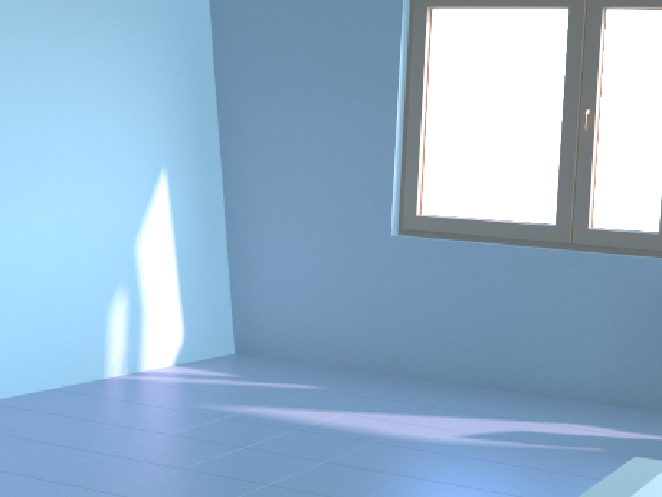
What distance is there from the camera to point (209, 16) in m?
6.93

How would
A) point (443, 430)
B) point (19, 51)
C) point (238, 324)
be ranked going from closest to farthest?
point (443, 430)
point (19, 51)
point (238, 324)

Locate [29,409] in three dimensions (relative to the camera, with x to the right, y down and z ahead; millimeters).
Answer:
(-1243, 668, 5392)

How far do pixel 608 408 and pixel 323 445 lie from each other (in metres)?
1.62

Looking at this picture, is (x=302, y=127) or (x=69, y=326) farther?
(x=302, y=127)

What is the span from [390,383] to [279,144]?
1.42m

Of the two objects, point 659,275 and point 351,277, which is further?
point 351,277

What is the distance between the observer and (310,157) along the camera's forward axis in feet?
21.9

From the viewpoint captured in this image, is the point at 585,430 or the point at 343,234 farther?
the point at 343,234

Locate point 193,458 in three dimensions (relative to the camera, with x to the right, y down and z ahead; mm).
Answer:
(-496, 763, 4678)

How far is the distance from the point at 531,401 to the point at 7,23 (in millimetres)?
2903

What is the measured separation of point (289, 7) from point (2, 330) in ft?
7.52

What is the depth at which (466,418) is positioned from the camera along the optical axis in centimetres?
554

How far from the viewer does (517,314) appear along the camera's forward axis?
6148mm

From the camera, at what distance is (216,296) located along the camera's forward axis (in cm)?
686

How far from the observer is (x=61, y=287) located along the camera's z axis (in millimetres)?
5831

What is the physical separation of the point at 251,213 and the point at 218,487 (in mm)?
2752

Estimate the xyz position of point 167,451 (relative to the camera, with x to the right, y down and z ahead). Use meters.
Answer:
(-0.60, 0.75, 4.77)

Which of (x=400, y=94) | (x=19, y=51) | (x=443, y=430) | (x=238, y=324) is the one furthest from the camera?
(x=238, y=324)

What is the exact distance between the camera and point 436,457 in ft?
15.8

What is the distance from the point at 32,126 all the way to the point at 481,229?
2170mm

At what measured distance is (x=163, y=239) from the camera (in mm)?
6481

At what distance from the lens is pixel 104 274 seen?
6076mm
